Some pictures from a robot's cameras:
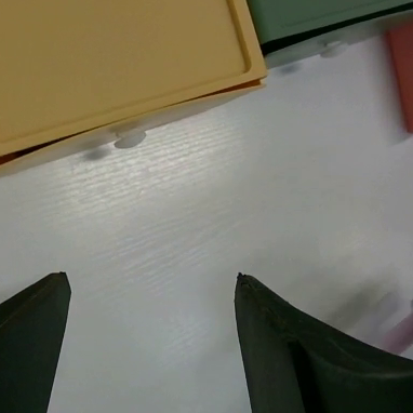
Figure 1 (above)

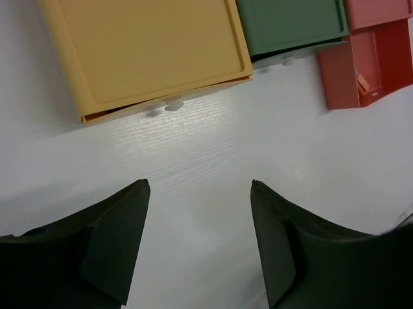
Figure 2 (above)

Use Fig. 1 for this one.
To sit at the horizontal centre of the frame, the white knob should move right.
